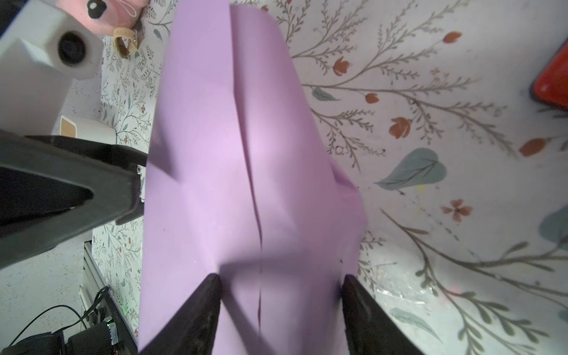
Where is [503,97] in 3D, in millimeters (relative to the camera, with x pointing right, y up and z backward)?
(103, 33, -93)

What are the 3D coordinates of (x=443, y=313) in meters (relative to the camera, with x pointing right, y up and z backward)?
(0.085, -0.070, -0.105)

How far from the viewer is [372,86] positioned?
125mm

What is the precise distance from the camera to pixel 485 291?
3.77 inches

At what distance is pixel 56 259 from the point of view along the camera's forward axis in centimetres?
53.9

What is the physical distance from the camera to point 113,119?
42.7cm

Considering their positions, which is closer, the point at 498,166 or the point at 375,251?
the point at 498,166

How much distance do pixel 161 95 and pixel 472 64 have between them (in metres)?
0.153

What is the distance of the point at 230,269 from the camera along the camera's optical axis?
0.090m

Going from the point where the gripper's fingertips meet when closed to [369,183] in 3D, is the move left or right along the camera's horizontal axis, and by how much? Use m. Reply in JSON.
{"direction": "right", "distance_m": 0.057}

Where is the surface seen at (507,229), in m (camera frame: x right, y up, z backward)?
(0.104, -0.025, -0.092)

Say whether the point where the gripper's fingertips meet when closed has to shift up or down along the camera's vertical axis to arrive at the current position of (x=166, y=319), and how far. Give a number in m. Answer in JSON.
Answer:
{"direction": "down", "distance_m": 0.036}

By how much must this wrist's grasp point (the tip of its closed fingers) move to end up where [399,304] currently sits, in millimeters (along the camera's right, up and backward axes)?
(70, -22, -22)

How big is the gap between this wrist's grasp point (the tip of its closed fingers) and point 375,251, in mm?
67

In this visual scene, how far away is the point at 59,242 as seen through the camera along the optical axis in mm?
81

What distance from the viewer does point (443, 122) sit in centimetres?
10.5

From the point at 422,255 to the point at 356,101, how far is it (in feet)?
0.309

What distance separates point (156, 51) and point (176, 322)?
0.360 metres

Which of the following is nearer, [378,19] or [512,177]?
[512,177]

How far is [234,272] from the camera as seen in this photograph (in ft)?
0.294

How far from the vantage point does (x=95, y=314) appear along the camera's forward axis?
430 mm

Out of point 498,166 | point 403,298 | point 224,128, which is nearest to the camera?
point 224,128

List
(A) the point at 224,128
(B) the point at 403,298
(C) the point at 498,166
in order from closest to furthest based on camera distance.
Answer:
(A) the point at 224,128 < (C) the point at 498,166 < (B) the point at 403,298

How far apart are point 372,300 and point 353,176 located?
72 millimetres

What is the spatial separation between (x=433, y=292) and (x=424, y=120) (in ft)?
0.289

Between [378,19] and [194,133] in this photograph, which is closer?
[194,133]

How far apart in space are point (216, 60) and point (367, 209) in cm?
11.3
